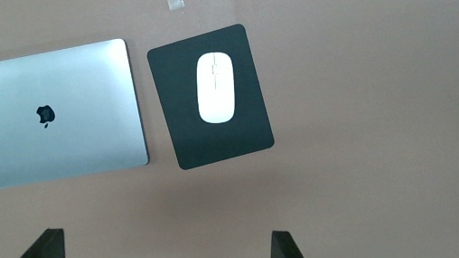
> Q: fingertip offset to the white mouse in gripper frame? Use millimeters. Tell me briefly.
49 mm to the right, 77 mm up and 407 mm forward in the gripper frame.
